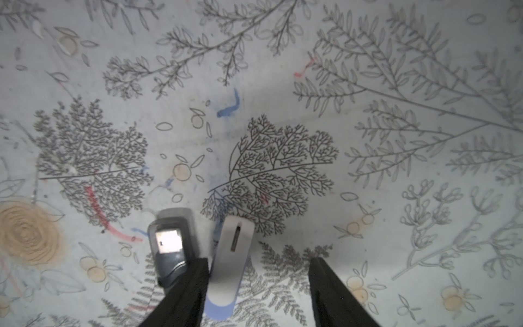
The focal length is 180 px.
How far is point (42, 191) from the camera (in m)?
0.098
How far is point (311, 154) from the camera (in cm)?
9.2
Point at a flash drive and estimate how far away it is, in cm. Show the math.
Position in the image: (233, 247)
Endpoints: (212, 264), (243, 272)
Apparent size = sqrt((243 - 212)**2 + (272 - 264)**2) = 32 px
Real size ~ 1.7 cm
Distance = focal length * real size / apparent size = 180 * 1.7 / 32 = 9.6 cm
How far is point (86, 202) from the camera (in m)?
0.099
